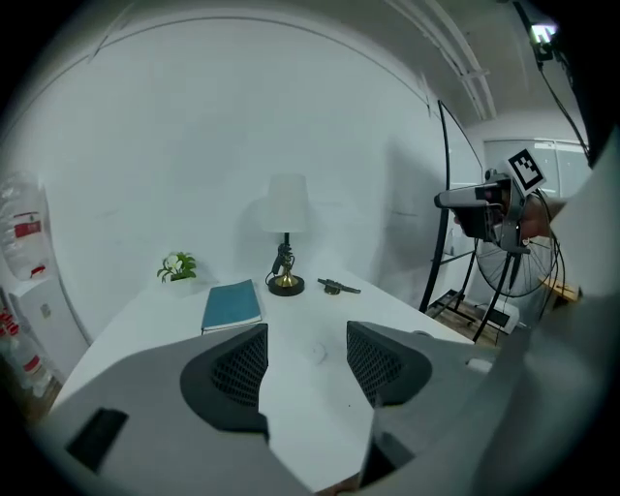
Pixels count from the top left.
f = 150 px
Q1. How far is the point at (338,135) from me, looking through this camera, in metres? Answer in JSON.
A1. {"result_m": 0.583}

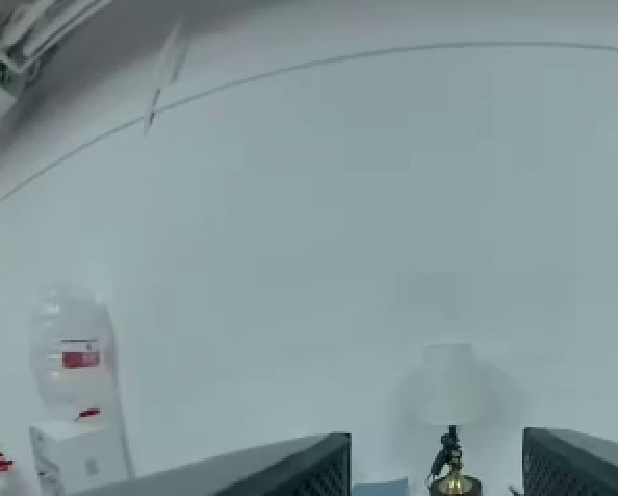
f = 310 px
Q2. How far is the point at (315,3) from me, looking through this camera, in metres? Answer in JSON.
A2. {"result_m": 1.421}

